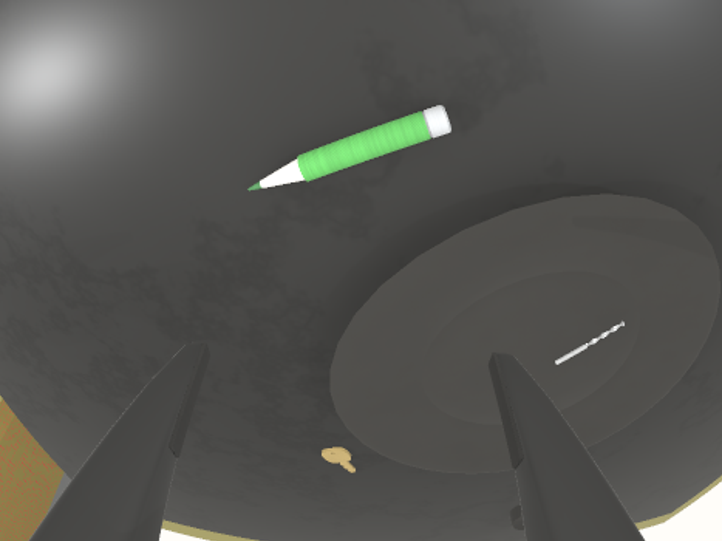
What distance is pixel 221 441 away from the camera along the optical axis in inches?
13.67

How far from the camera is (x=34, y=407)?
1.192 ft

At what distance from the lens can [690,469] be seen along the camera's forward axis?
0.450 m

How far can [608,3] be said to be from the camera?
0.130 m

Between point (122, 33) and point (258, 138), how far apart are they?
82 mm

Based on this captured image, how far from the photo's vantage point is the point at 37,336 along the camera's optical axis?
27.7cm

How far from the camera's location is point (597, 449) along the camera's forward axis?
1.179 feet

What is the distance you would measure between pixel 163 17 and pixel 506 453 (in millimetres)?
380

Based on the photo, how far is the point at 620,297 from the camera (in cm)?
22.5

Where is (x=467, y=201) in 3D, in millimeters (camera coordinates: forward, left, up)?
(193, -51, 32)

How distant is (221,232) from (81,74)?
109 mm

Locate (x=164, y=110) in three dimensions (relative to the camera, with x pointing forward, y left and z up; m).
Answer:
(0.167, 0.090, 0.071)

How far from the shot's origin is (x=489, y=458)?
1.057ft

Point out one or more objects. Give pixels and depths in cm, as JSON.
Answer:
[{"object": "marker", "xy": [362, 147], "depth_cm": 16.5}, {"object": "plate", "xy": [532, 314], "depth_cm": 23.2}, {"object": "key", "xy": [339, 456], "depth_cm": 34.5}]
